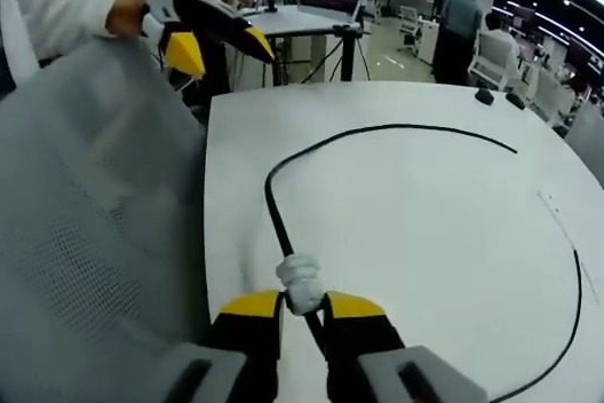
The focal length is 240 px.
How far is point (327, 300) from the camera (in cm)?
10.6
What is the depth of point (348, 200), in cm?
29.5
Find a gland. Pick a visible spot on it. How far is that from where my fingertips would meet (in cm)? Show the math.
Where the fingertips would meet: at (313, 295), depth ≈ 12.5 cm
Gland: at (303, 283), depth ≈ 11.5 cm
Forward = object depth - fingertip depth = 11.5 - 12.5 = -1.0 cm
Right of the fingertips ≈ -0.6 cm
Down from the fingertips ≈ -1.2 cm
Total distance = √(forward² + right² + down²) = √((-1.0)² + (-0.6)² + (-1.2)²) = 1.7 cm
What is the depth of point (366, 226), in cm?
27.0
